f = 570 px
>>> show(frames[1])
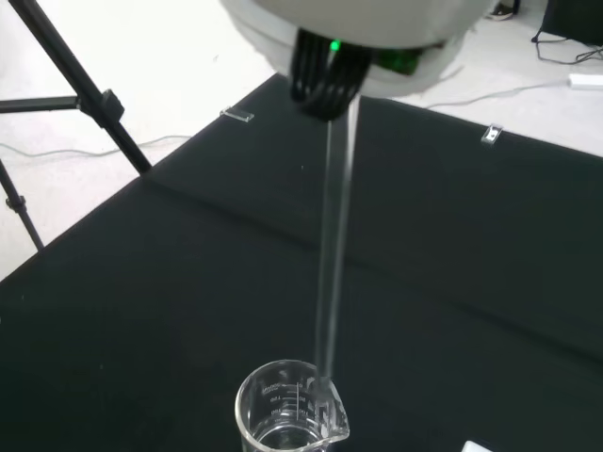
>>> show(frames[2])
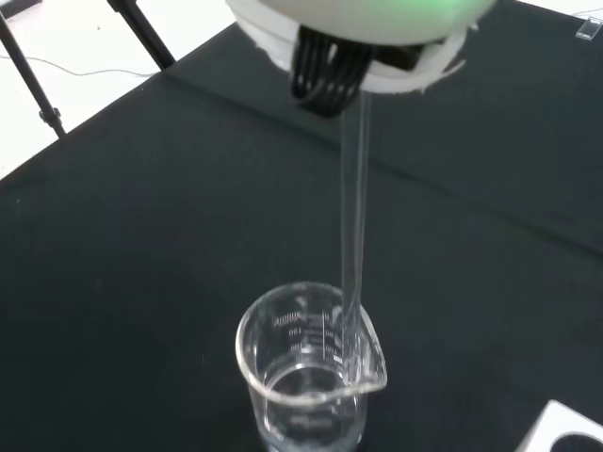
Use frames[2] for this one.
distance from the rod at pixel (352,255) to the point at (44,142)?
Roughly 150.8 cm.
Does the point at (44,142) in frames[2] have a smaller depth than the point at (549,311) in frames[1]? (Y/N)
N.
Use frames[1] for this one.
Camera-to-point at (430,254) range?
Roughly 62.0 cm.
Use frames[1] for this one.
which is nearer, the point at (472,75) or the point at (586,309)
The point at (586,309).
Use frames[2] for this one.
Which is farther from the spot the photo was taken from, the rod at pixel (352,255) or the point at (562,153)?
The point at (562,153).
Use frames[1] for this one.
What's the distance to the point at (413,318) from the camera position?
Roughly 55.3 cm.
